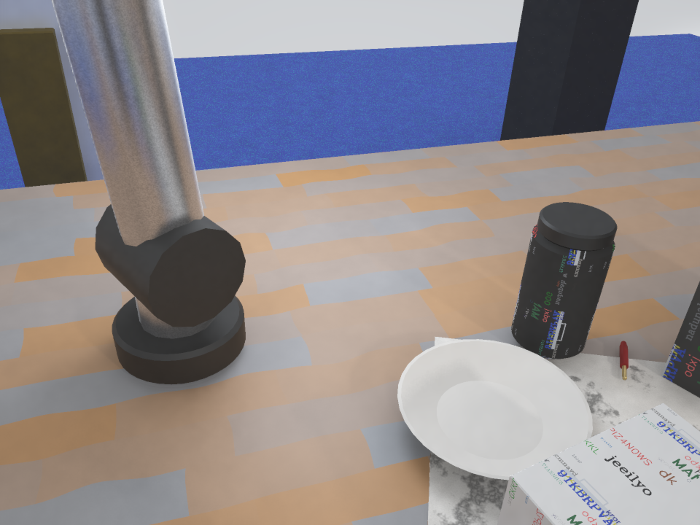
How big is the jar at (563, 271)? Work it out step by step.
Real size ~ 14.6 cm
Edge pixels: (540, 355), (583, 204)
Size in pixels = sqrt((583 - 540)**2 + (355 - 204)**2) = 157 px
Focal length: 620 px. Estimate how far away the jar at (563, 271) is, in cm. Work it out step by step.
Distance = focal length * real size / size in pixels = 620 * 14.6 / 157 = 57.7 cm
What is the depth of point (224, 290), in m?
0.532
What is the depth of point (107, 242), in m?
0.520
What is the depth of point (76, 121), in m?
1.892
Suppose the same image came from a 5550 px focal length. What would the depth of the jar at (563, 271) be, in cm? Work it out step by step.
Distance = focal length * real size / size in pixels = 5550 * 14.6 / 157 = 516.1 cm
